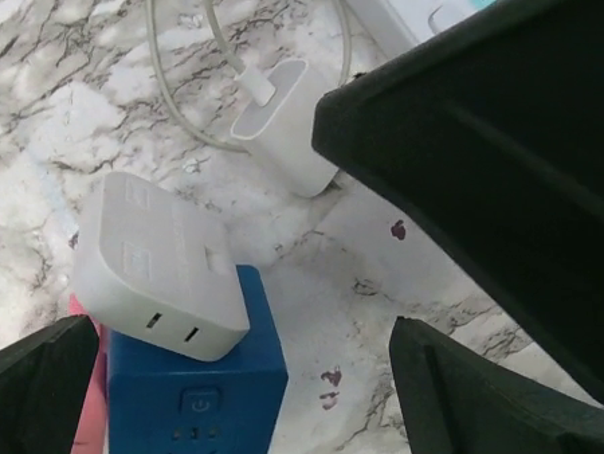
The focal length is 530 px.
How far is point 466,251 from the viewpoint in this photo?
0.096 metres

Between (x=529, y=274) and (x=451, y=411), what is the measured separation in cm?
3.5

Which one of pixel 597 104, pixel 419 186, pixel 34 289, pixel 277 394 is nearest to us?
pixel 597 104

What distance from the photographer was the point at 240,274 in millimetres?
207

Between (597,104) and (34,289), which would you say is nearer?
(597,104)

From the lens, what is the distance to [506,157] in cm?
8.8

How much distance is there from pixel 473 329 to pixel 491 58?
0.690ft

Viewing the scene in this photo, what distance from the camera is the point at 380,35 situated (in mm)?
259

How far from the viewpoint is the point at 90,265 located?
0.468 ft

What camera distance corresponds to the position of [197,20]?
25.4cm

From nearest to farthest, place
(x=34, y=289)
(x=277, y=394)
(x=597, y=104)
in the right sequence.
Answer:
(x=597, y=104), (x=277, y=394), (x=34, y=289)

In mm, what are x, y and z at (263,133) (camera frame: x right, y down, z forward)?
(-16, -37, 213)

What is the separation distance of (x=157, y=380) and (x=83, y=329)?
2.8 centimetres

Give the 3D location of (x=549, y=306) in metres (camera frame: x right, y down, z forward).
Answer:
(0.040, 0.013, 0.086)

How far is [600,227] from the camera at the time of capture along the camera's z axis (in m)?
0.081

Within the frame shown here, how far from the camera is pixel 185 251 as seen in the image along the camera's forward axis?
6.80 inches

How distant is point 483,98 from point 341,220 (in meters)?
0.175

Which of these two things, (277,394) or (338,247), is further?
(338,247)

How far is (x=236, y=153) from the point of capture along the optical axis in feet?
0.830

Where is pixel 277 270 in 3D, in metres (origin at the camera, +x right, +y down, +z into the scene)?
(-0.012, 0.021, 0.253)

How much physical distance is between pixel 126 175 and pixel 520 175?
0.137 meters

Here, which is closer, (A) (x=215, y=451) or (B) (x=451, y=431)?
(B) (x=451, y=431)

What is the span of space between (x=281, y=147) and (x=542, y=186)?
0.144 meters
